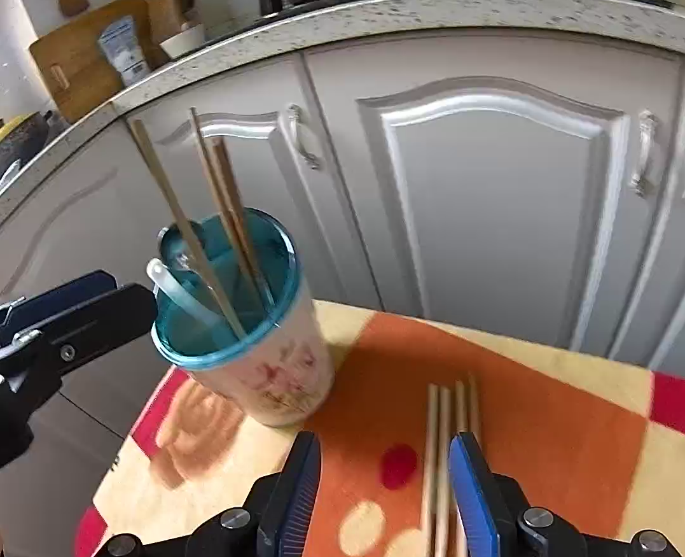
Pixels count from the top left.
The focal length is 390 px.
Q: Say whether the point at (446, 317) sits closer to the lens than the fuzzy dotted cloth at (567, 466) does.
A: no
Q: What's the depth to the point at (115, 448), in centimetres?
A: 71.8cm
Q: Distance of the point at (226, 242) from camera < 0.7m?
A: yes
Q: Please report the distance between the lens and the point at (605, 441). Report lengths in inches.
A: 8.5in
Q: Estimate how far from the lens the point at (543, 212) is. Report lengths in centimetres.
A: 46.0cm
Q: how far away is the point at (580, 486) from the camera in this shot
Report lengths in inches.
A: 8.0in
